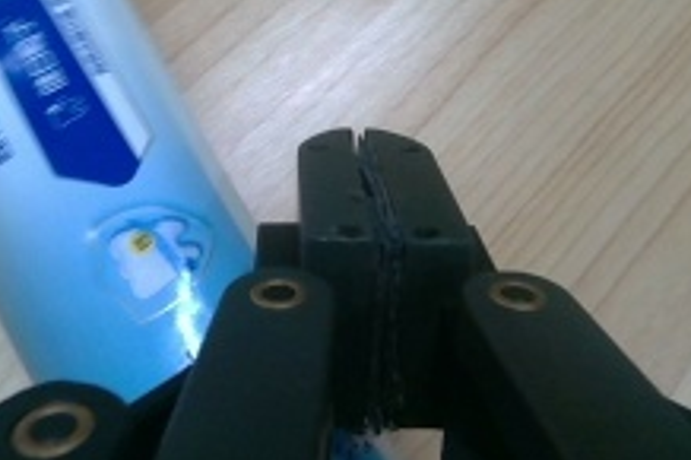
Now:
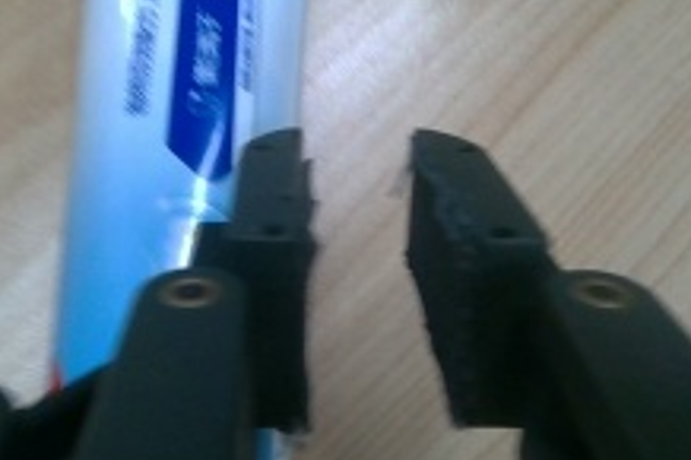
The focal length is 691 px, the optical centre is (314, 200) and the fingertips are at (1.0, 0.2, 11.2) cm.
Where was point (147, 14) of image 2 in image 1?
out of view
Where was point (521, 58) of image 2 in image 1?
[417, 71]
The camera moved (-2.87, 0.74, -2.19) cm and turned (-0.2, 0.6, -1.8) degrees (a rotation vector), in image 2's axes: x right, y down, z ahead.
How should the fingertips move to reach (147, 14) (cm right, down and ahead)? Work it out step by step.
In image 1: out of view, so can't triangulate
Depth ≈ 13.0 cm
Right of the camera = (x − centre x) × depth / focal length = (147 − 314) × 13.0 / 691 = -3.1 cm
Down from the camera = (y − centre y) × depth / focal length = (14 − 200) × 13.0 / 691 = -3.5 cm
Offset = (right, down, depth) − fingertips = (-3.1, -3.5, 13.0) − (1.0, 0.2, 11.2) = (-4.1, -3.7, 1.8) cm
Between the fingers? no
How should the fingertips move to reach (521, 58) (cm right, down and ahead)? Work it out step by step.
In image 1: (417, 71)
Lens distortion: small
With the camera's turn undone = (417, 71) rotated by (0.2, -0.6, 1.8) degrees = (414, 72)
Disparity in x = 414 − 521 = -107 px
Pixels from centre = 414 − 314 = 100 px
Depth = (focal length × move right − pixels from centre × move ahead) / disparity = (691 × (-2.87) − 100 × (-2.19)) / (-107) = (-1983.17 − (-219)) / (-107) = -1764.17 / (-107) = 16.5 cm
Right of the camera = (x − centre x) × depth / focal length = (521 − 314) × 16.5 / 691 = 4.9 cm
Down from the camera = (y − centre y) × depth / focal length = (58 − 200) × 16.5 / 691 = -3.4 cm
Offset = (right, down, depth) − fingertips = (4.9, -3.4, 16.5) − (1.0, 0.2, 11.2) = (3.9, -3.6, 5.3) cm
Between the fingers? no
